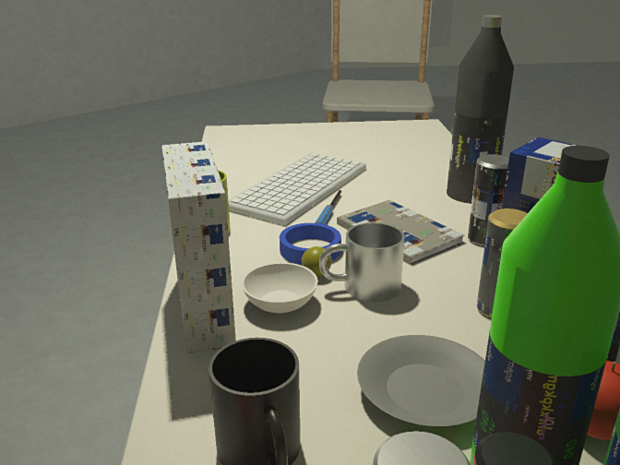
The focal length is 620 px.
What's the camera's distance to the book seen at (x=413, y=225)?
1000 mm

How far away does the plate seen at (x=423, y=379) sit from the point where this was shot?
681 mm

how far away is the mug seen at (x=258, y=410) from the book seen at (x=413, y=225)
540 mm

How far does the camera sit from the bottle seen at (x=480, y=107)?
1029 mm

Determine whether the point at (x=526, y=410) or the point at (x=365, y=216) is closer to the camera.
the point at (x=526, y=410)

Please report how much more distance separates the camera from the point at (x=449, y=234) than from the mug seen at (x=258, y=410).
440 mm

Now determine: the point at (x=596, y=457) or the point at (x=65, y=460), which is farther from the camera?
the point at (x=65, y=460)

